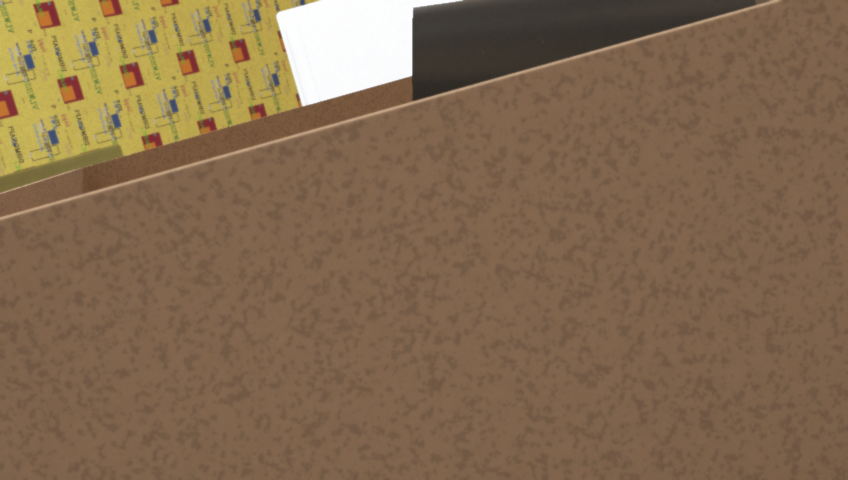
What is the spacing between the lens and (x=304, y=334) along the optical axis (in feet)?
0.413

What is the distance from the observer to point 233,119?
4.341 m

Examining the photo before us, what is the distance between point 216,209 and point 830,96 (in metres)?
0.064

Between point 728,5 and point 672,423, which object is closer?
point 672,423

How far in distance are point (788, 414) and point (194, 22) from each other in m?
4.284

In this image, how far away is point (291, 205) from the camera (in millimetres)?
124

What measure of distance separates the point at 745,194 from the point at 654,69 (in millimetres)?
16

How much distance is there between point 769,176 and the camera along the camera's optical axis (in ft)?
0.418

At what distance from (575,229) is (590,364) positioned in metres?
0.014

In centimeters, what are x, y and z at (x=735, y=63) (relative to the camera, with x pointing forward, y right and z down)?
(12.6, 3.2, -1.8)

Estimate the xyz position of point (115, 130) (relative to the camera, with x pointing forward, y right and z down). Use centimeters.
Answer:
(397.8, -100.0, -35.5)

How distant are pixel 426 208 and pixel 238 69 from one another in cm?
435.0

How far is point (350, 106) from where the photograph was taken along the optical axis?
492mm

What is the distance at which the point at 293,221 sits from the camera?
12.4cm

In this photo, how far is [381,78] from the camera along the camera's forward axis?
222.0 centimetres

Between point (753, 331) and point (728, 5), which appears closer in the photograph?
point (753, 331)

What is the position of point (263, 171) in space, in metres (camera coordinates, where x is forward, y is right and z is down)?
(0.123, -0.016, -0.007)

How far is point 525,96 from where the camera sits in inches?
4.90

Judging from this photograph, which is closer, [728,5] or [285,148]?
[285,148]

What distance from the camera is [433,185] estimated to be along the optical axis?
125 millimetres

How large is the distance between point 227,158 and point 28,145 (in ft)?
12.539
